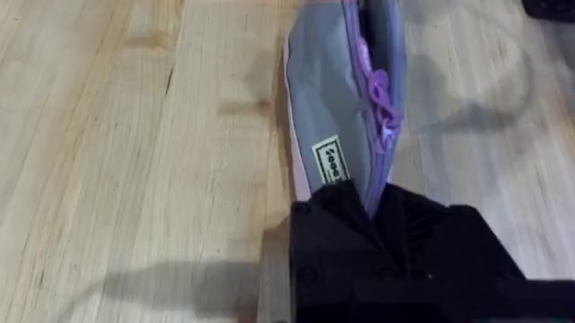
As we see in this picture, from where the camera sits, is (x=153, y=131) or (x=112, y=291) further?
(x=153, y=131)

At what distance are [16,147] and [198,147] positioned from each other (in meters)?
0.135

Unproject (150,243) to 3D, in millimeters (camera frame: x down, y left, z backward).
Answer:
(57, 97, -236)

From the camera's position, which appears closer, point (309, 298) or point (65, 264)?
point (309, 298)

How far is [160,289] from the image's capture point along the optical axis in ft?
0.741

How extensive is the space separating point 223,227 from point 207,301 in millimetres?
52

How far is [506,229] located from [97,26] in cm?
40.2

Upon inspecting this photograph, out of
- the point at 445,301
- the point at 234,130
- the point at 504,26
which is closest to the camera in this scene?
the point at 445,301

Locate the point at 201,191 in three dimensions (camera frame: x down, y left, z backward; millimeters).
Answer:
(21, 65, -255)

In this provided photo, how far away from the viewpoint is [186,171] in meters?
0.259

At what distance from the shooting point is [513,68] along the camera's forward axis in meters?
0.346

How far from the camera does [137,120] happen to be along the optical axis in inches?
10.62

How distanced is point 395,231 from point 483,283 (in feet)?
0.161

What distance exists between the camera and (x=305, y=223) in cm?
15.1

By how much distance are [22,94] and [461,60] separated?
40.7 cm

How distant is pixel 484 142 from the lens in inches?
12.06

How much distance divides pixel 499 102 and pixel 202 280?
0.322 meters

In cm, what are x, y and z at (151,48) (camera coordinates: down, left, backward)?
(-10.7, 12.2, -29.8)

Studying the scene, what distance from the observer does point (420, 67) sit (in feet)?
1.083

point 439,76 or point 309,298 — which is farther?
point 439,76

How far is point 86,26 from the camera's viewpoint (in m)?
0.298

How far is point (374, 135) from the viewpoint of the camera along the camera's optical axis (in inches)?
6.98

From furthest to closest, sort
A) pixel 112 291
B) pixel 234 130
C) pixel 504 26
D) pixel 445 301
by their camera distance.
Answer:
pixel 504 26
pixel 234 130
pixel 112 291
pixel 445 301
